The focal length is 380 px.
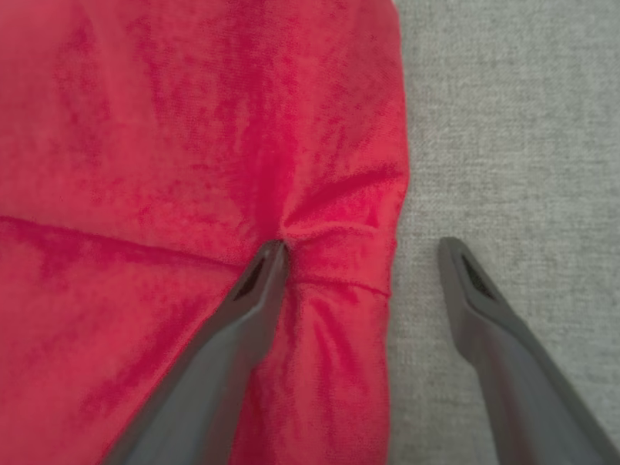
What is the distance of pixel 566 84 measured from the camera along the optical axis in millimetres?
99

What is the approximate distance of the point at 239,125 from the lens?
107 millimetres

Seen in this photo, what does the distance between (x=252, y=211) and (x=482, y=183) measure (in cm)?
6.3

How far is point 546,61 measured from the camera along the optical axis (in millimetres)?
102

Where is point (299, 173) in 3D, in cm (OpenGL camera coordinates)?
(-0.3, 1.6, -10.3)

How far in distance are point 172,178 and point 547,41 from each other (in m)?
0.116

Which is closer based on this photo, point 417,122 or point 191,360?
point 191,360

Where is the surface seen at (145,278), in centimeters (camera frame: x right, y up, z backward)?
(-4.5, -1.2, -10.8)

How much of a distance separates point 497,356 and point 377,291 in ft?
0.102

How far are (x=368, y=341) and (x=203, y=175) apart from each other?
0.063 m

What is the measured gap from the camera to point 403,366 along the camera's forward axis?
0.294 ft

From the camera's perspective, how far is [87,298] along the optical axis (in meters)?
0.108

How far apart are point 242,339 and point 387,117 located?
2.66 inches

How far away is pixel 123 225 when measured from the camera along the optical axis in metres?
0.108

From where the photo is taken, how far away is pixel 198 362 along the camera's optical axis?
72 millimetres

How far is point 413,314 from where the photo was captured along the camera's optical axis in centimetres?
9.2

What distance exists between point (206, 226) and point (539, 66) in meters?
0.106

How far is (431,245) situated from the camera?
9.5cm

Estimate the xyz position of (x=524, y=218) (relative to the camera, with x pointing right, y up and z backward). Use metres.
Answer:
(0.054, 0.004, -0.092)

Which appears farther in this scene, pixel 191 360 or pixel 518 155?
pixel 518 155
